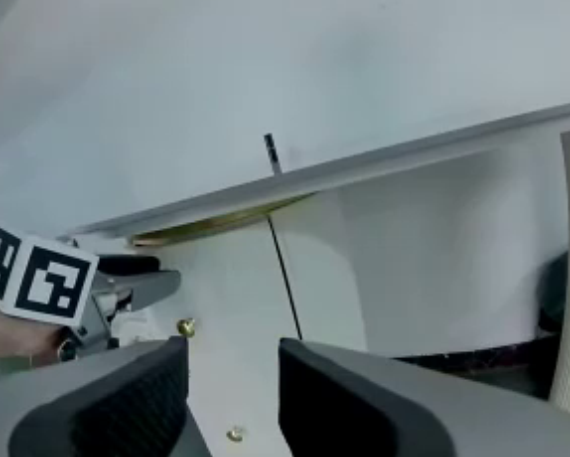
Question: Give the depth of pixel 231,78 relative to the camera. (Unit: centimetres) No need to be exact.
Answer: About 83cm from the camera.

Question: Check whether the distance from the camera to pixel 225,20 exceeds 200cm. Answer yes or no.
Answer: No

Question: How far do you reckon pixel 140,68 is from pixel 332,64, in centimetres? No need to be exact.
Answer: Around 69cm.

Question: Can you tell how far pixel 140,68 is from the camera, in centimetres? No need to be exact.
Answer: Close to 91cm.

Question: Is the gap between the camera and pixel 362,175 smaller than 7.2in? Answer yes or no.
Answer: No

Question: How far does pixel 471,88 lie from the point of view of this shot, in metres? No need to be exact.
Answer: Somewhere near 0.68m.

